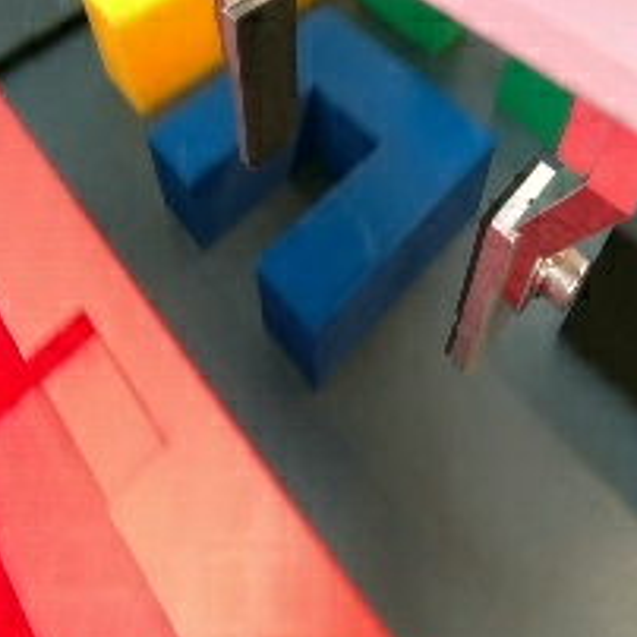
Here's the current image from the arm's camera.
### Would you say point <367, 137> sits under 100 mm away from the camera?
Nope.

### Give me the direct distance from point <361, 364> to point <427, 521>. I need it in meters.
Roughly 0.049 m in a straight line.

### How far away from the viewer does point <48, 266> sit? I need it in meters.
Roughly 0.140 m from the viewpoint.

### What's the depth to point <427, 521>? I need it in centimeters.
Estimated at 16.1 cm.

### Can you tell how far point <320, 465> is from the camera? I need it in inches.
Estimated at 6.7 in.

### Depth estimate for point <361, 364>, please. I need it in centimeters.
Depth: 18.7 cm.

